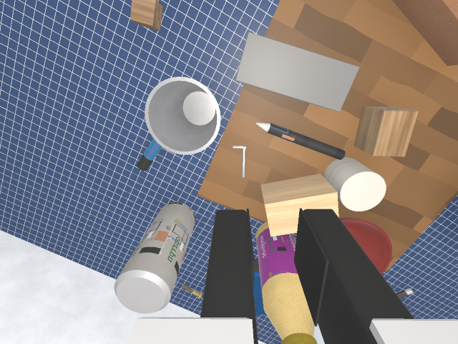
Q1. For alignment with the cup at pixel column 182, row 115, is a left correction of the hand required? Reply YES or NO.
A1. YES

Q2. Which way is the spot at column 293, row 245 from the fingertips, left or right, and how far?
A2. right: 0.06 meters

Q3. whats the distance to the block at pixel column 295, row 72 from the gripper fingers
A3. 0.20 meters

